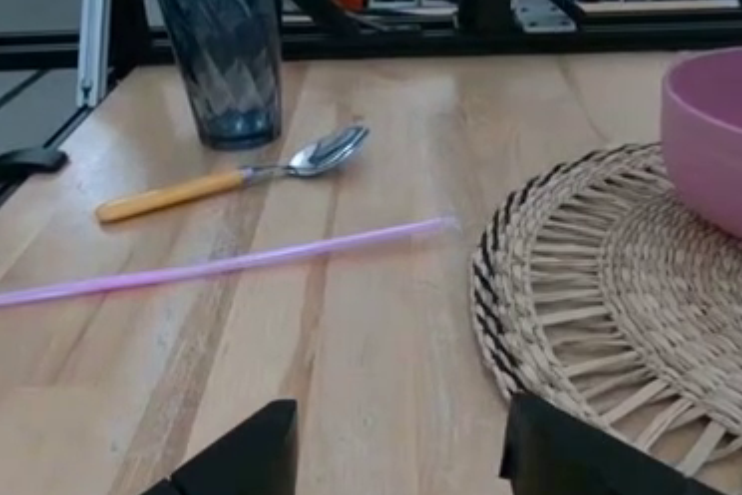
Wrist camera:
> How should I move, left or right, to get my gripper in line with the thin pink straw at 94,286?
left
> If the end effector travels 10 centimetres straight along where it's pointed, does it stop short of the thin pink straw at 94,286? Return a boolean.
true
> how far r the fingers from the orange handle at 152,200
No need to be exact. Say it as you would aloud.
thirty-five centimetres
